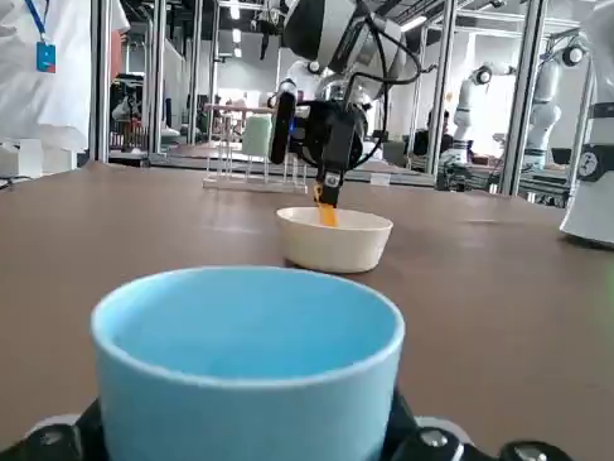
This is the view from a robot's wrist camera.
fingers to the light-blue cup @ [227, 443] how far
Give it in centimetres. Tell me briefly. Around 7 cm to the light-blue cup.
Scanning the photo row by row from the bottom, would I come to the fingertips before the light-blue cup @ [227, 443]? No.
